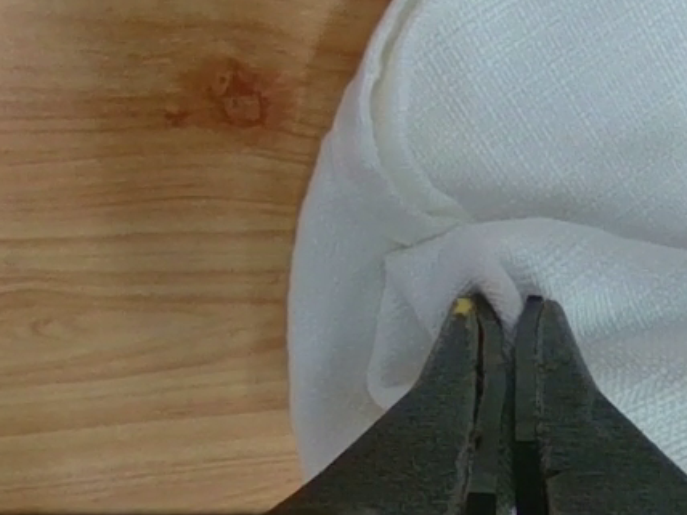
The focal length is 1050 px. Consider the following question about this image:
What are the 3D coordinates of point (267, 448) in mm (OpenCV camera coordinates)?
(-12, 31, 177)

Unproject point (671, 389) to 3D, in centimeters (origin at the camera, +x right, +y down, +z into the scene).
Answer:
(5.1, 2.0, 15.6)

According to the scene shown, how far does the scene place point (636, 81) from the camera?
0.499 ft

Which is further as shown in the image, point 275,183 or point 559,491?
point 275,183

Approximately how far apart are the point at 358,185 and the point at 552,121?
0.030 metres

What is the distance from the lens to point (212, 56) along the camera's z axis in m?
0.145

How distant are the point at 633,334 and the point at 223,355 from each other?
63 mm

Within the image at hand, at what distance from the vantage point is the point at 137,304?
6.32 inches

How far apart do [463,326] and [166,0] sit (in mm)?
58

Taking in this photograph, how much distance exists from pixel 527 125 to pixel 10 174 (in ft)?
0.236

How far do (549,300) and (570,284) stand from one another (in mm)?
11

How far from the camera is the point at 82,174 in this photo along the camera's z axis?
15.0 centimetres

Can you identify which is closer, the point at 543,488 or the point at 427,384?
the point at 543,488

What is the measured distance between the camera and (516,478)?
0.087 metres

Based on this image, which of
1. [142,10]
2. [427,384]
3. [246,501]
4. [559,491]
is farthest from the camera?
[246,501]

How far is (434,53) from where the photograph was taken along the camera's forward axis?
0.145 m

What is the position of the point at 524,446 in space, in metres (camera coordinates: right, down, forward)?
(0.016, 0.017, 0.092)

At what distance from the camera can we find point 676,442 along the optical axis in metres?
0.157

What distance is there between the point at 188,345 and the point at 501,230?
0.167 feet

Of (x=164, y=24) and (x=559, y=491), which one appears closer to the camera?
(x=559, y=491)

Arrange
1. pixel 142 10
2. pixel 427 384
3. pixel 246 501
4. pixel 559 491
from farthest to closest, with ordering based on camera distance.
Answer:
pixel 246 501 > pixel 142 10 > pixel 427 384 > pixel 559 491

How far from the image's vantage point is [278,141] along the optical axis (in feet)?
0.499

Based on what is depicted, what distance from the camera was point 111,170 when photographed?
0.494 feet
